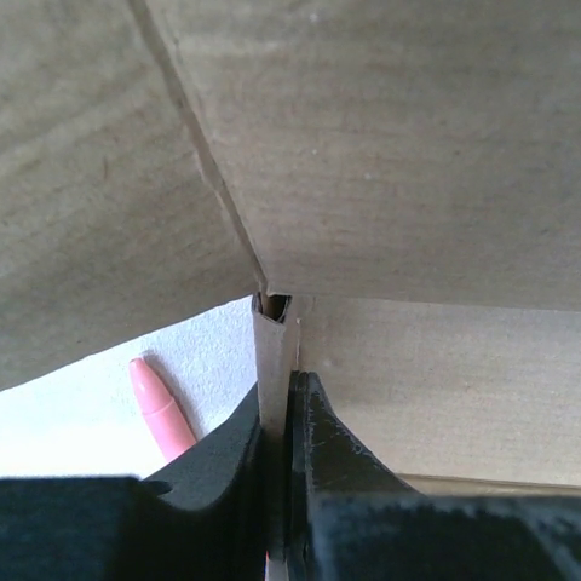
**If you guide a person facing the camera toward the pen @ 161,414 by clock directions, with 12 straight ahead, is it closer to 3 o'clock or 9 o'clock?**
3 o'clock

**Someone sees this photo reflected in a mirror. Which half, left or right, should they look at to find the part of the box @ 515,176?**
left

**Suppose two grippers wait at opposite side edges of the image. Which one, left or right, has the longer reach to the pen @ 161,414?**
right

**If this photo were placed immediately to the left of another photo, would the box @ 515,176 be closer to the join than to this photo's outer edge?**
yes

